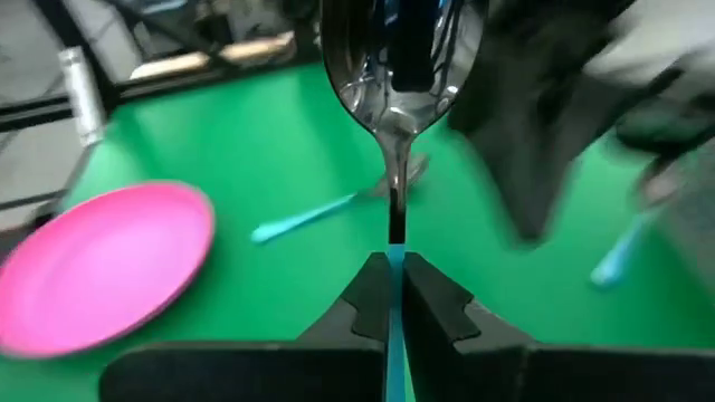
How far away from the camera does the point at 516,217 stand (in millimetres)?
144

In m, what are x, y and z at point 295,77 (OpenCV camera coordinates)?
(-0.114, -0.223, 0.642)

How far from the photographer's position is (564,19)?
15.8 cm

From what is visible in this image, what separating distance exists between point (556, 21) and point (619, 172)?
0.304 m

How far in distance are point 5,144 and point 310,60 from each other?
268.1cm

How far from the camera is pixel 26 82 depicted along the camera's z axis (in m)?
2.823

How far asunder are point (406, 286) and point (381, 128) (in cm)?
4.4

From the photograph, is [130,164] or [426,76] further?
[130,164]

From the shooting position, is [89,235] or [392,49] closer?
[392,49]

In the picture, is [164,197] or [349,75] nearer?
[349,75]

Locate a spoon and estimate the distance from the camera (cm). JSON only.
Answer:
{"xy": [391, 67], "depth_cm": 9.8}

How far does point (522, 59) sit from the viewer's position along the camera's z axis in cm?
15.7

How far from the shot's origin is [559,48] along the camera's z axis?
0.513 feet

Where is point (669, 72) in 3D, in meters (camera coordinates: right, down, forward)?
(0.132, -0.056, 0.153)

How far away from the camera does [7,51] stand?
3330 mm

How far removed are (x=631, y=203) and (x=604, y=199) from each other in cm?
2.3

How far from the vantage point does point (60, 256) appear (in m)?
0.367

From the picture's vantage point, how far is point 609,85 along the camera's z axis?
15.3 centimetres
